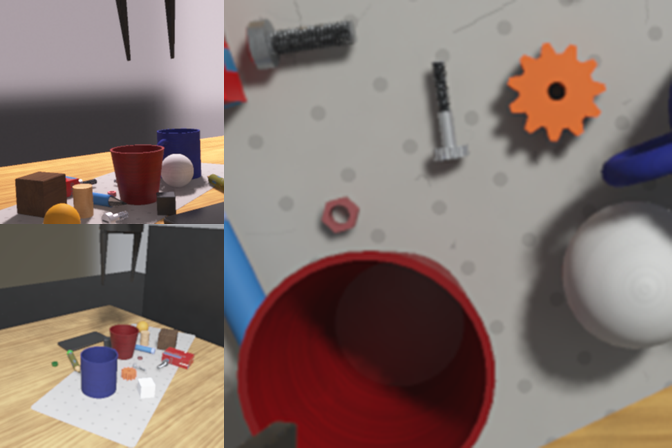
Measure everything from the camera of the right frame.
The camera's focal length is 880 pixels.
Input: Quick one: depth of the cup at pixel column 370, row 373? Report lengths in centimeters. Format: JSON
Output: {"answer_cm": 37.3}
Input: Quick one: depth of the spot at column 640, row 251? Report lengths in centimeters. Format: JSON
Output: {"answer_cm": 30.8}
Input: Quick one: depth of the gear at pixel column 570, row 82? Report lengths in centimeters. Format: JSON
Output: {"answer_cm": 33.9}
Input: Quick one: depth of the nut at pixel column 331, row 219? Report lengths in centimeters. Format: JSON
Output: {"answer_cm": 36.6}
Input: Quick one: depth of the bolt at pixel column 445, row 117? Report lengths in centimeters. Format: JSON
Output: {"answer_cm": 35.2}
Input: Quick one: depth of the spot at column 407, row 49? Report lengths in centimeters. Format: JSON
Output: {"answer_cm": 36.0}
